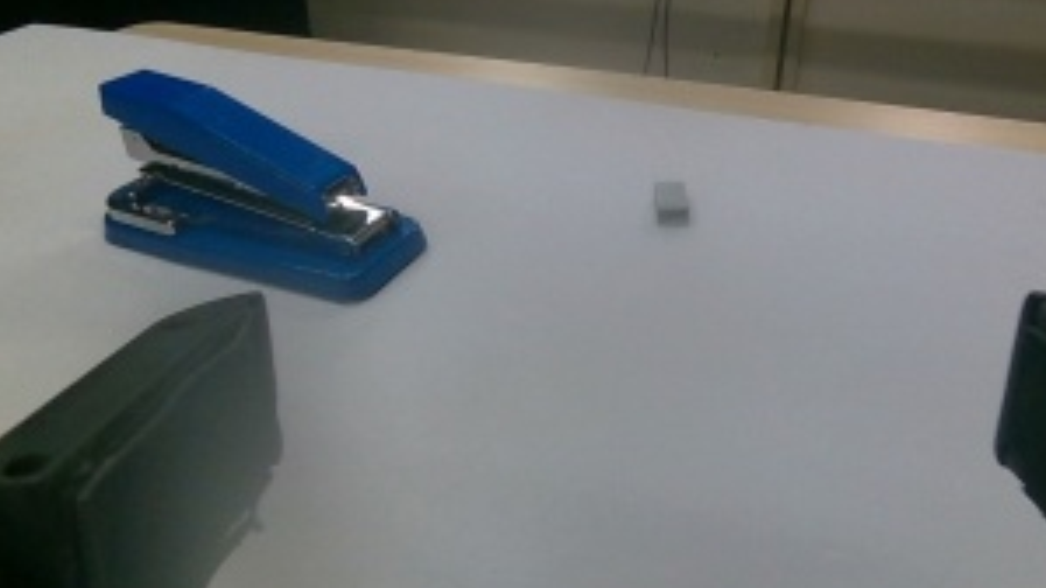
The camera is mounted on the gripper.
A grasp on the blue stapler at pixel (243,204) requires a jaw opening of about 59 mm.
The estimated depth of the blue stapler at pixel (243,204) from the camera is 288 mm.
